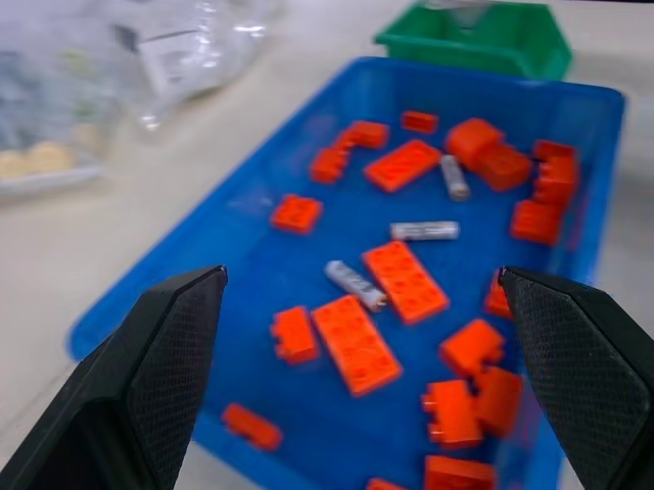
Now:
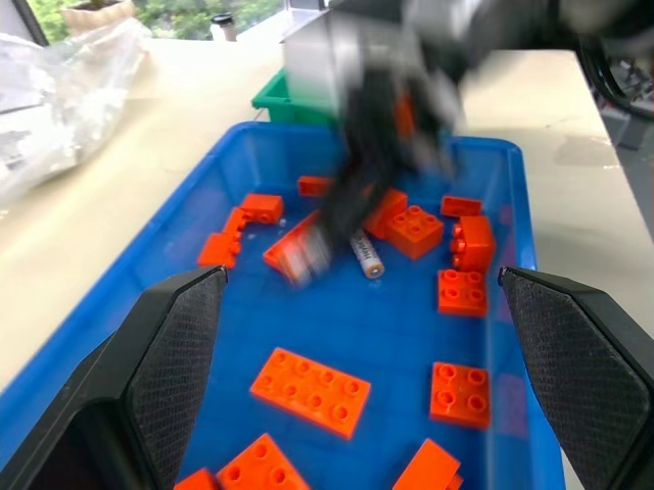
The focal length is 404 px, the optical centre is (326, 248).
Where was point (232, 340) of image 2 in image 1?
[332, 230]
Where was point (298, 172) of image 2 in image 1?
[405, 104]
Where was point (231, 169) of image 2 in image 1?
[348, 96]
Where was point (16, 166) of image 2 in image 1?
[177, 81]
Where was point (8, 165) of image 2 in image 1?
[170, 79]
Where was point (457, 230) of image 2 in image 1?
[543, 167]
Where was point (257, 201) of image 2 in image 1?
[364, 127]
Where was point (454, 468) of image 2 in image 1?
[499, 342]
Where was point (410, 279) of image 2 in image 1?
[491, 205]
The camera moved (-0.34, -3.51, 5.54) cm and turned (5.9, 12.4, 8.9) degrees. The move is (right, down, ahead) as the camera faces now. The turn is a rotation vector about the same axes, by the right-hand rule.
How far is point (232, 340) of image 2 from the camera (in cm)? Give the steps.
Match in image 1: (332, 230)
Lens distortion: small
Without the rotation = (332, 230) rotated by (-5.9, -12.4, -8.9) degrees = (244, 278)
Shift in y = 278 - 340 = -62 px
Pixels from centre = 278 - 248 = 30 px
Depth = (focal length · move down - pixels from centre · move ahead) / shift = (404 · (-3.51) - 30 · 5.54) / (-62) = (-1418.04 - 166.2) / (-62) = -1584.24 / (-62) = 25.6 cm
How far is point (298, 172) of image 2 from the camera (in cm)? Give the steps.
Match in image 1: (405, 104)
Lens distortion: small
Without the rotation = (405, 104) rotated by (-5.9, -12.4, -8.9) degrees = (297, 148)
Shift in y = 148 - 172 = -24 px
Pixels from centre = 148 - 248 = -100 px
Depth = (focal length · move down - pixels from centre · move ahead) / shift = (404 · (-3.51) - (-100) · 5.54) / (-24) = (-1418.04 - (-554)) / (-24) = -864.04 / (-24) = 36.0 cm
